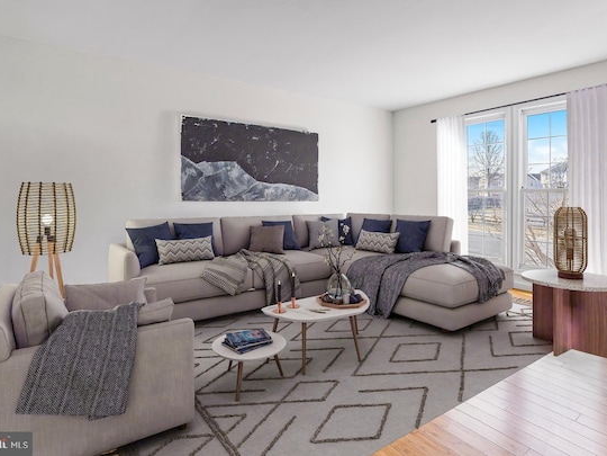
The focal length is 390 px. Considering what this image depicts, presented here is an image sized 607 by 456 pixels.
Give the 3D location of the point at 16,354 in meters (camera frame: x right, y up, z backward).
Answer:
(-1.13, -0.50, -1.58)

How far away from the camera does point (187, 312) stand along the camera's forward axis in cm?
343

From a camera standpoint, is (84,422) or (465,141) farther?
(465,141)

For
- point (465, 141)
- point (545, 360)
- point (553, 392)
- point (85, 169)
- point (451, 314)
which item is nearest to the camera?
point (553, 392)

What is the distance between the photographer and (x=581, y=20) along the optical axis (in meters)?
3.14

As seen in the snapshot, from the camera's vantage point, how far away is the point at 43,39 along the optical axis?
146 inches

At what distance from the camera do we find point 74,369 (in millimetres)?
1611

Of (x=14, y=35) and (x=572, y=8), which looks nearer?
(x=572, y=8)

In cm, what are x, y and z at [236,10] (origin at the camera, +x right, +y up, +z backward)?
(-52, 170, -306)

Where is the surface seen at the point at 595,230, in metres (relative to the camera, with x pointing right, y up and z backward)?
(3.18, -0.02, -4.11)

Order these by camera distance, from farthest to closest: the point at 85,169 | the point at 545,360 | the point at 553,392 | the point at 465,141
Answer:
the point at 465,141, the point at 85,169, the point at 545,360, the point at 553,392

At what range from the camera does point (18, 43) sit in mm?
3682

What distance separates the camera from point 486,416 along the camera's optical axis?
1998mm

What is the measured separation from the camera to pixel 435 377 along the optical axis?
244cm

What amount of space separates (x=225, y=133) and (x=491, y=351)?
3722 millimetres

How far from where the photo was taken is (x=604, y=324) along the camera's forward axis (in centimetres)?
266

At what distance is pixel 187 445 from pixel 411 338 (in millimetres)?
1939

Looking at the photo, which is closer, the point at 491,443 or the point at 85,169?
the point at 491,443

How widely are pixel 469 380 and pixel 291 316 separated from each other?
1187 mm

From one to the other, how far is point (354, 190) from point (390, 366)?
3.87 m

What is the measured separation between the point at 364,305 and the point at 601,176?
325cm

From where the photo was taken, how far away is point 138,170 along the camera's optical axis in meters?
4.33

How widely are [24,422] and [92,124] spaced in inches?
127
